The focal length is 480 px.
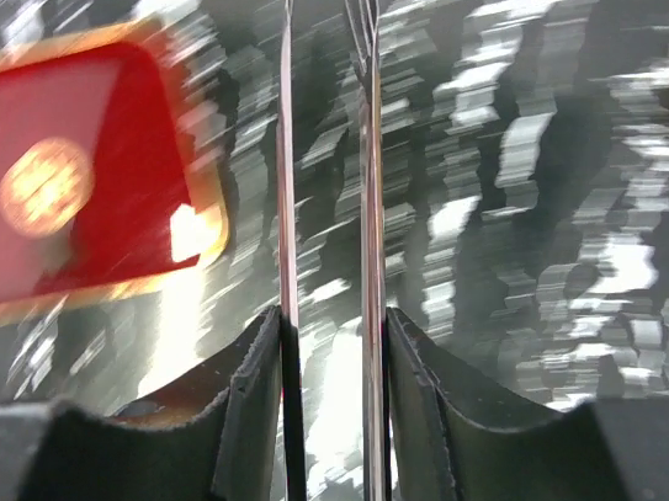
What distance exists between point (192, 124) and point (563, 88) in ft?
0.823

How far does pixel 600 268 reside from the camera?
1.073ft

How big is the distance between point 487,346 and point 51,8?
38.3 cm

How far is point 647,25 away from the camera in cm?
31.1

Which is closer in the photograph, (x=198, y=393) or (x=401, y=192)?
(x=198, y=393)

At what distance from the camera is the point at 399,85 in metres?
0.324

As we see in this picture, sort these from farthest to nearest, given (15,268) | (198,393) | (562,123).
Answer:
(15,268) → (562,123) → (198,393)

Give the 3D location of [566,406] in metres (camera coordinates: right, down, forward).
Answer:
(0.164, 0.111, 0.337)

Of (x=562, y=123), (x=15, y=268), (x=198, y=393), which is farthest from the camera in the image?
(x=15, y=268)

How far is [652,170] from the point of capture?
319mm

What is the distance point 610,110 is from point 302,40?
211 mm

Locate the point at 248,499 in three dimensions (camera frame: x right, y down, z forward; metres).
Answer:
(-0.016, 0.047, 0.090)

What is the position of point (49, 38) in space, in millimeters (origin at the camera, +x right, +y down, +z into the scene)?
(-197, -147, 333)

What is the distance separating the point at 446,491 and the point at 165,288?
314 millimetres

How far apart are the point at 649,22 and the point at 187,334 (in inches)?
14.85

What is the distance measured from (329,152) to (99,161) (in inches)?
6.36

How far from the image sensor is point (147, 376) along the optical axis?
1.159 feet

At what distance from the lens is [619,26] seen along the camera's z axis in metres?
0.312

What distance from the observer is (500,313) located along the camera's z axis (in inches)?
13.14

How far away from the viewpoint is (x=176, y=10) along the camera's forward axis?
32.8 centimetres

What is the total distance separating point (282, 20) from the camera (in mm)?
324

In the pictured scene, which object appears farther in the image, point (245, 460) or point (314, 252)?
point (314, 252)
